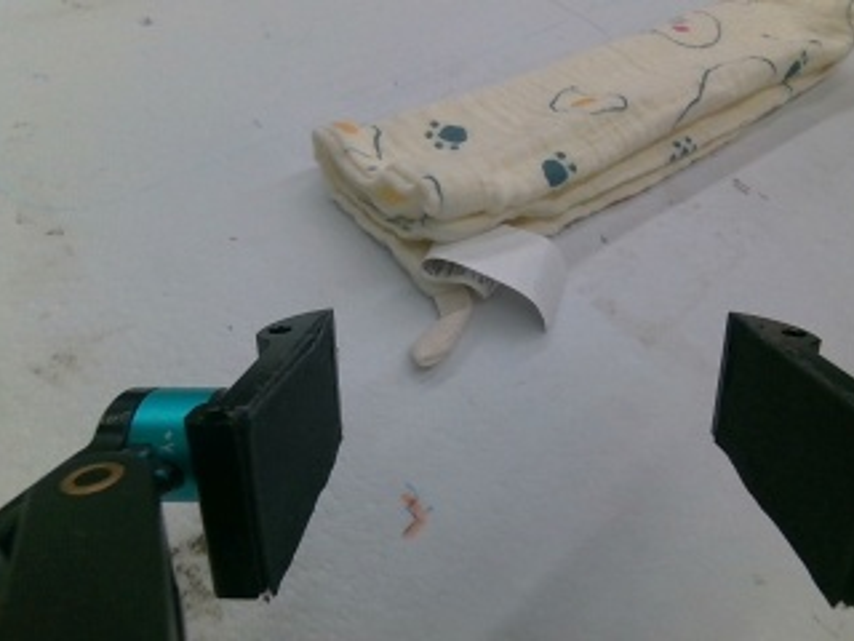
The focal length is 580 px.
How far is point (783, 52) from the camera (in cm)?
26.3
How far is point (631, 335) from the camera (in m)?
0.187
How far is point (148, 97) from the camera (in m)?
0.239
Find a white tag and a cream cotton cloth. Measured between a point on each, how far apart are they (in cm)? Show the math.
White tag: pixel (505, 257), depth ≈ 18.1 cm
Cream cotton cloth: pixel (529, 153), depth ≈ 19.7 cm
Gap in the image plane ≈ 3.8 cm
Depth gap = 19.7 − 18.1 = 1.6 cm
Straight-line distance = √(gap in the image plane² + depth gap²) = √(3.8² + 1.6²) = 4.1 cm
